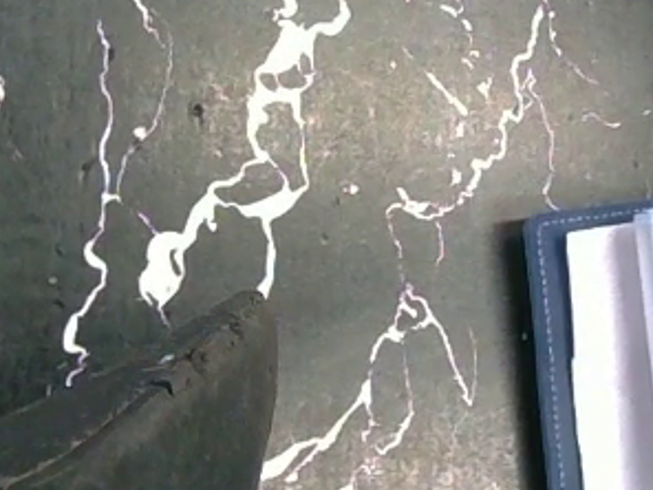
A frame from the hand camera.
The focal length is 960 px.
**Question:** What's the z-distance of the point at (378, 60) from the camera? Use a full sentence.
**Answer:** Looking through the camera, the point at (378, 60) is about 28.7 centimeters away.

**Question:** So how far away from us is the point at (193, 151) in this picture? Use a full sentence.
**Answer:** From where the picture was taken, the point at (193, 151) is about 28.0 centimeters away.

**Question:** What is the distance between the camera and the point at (384, 65)? Use a full sentence.
**Answer:** The camera sees the point at (384, 65) at a depth of 28.8 centimeters.

**Question:** What's the distance between the point at (31, 471) and the point at (486, 294)? Use a full sentence.
**Answer:** Going straight from the point at (31, 471) to the point at (486, 294) covers 21.9 centimeters.

**Question:** Is the point at (129, 93) further away from the camera than the point at (31, 471)? Answer yes or no.
**Answer:** yes

**Question:** Can you tell how far the point at (175, 197) is from the camera? Use a full sentence.
**Answer:** In this image, the depth of the point at (175, 197) is roughly 28.0 centimeters.

